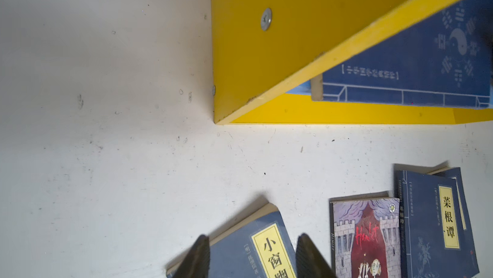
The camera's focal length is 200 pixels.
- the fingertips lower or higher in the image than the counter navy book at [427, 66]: lower
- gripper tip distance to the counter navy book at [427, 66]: 158 mm
